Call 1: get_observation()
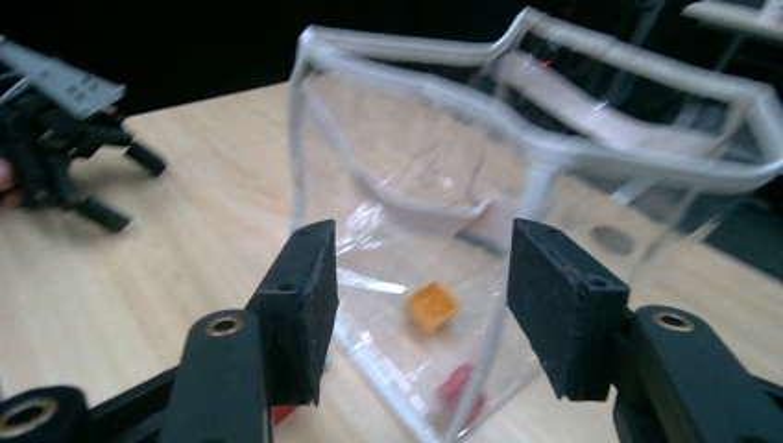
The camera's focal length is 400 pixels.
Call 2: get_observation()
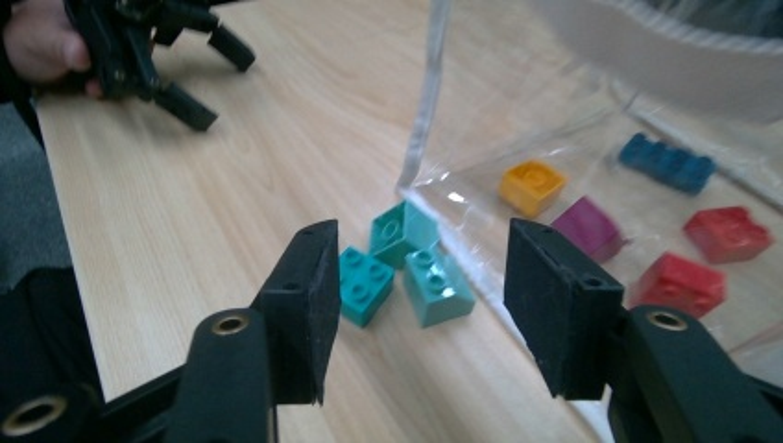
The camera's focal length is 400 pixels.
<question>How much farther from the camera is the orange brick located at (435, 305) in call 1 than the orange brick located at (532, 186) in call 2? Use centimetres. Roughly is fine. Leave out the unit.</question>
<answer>6</answer>
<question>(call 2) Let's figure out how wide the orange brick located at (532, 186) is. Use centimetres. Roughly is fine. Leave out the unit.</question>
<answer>3</answer>
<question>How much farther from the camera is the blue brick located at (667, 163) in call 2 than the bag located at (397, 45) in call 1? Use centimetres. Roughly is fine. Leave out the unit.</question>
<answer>5</answer>
